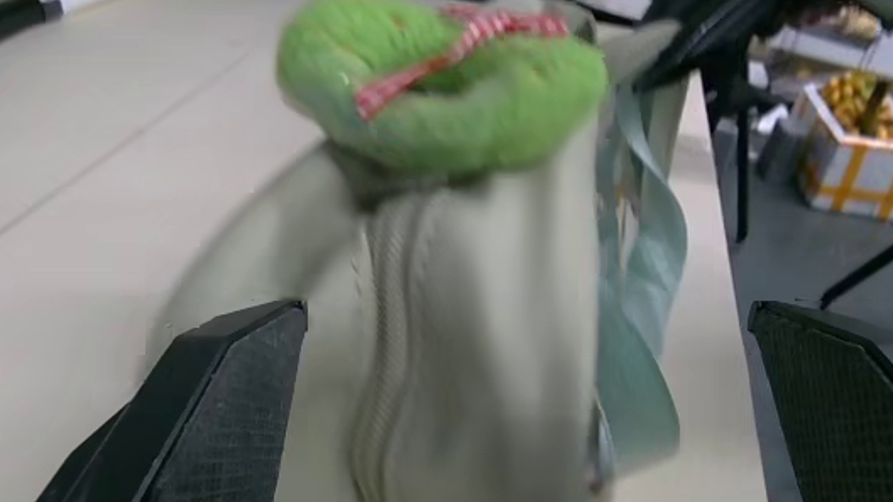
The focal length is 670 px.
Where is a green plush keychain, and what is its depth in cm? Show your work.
Position in the image: (457, 92)
Endpoints: (278, 68), (595, 111)
Apparent size = √((595 - 278)² + (111 - 68)²) = 320 px
Real size ≈ 6.6 cm
Depth = focal length · real size / apparent size = 670 · 6.6 / 320 = 13.8 cm
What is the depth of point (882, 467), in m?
0.072
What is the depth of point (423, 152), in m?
0.128
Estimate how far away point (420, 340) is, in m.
0.124
